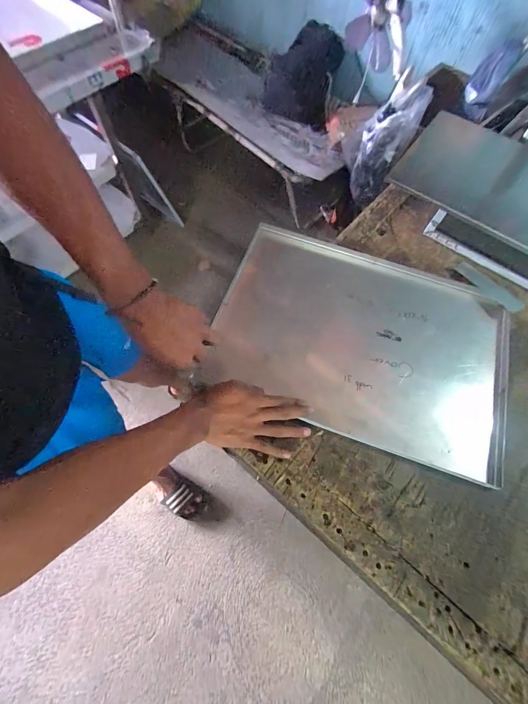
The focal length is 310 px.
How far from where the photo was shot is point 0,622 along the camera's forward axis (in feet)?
3.264

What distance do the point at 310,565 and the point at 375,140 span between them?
150.5 centimetres

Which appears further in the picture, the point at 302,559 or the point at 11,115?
the point at 302,559

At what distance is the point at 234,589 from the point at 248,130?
2.040m

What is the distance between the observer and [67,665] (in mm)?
970

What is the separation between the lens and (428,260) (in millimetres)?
635

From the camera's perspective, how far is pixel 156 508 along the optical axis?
1.158m

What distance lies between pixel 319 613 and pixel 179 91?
2.398 m

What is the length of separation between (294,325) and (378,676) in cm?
119.7

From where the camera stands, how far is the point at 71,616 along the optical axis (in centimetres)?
102.0

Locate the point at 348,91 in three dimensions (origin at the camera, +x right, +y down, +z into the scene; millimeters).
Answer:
(406, -1256, 1510)

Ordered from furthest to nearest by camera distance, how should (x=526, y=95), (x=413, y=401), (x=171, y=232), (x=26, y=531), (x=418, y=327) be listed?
(x=171, y=232) > (x=526, y=95) > (x=418, y=327) > (x=413, y=401) > (x=26, y=531)

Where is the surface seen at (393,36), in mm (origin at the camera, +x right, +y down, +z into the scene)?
(438, -1067, 1061)

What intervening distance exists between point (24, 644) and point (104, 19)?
2101 mm

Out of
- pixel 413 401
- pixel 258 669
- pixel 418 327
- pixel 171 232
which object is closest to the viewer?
pixel 413 401

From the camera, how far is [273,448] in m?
0.470

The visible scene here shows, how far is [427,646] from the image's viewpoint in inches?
39.46

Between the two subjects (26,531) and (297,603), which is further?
(297,603)

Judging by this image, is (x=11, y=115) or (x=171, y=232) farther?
(x=171, y=232)

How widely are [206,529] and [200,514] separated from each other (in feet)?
0.187

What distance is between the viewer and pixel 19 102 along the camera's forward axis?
0.267 meters

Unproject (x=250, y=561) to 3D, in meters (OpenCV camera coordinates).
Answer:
(-0.047, 0.733, 1.094)

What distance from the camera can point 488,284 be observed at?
620 millimetres
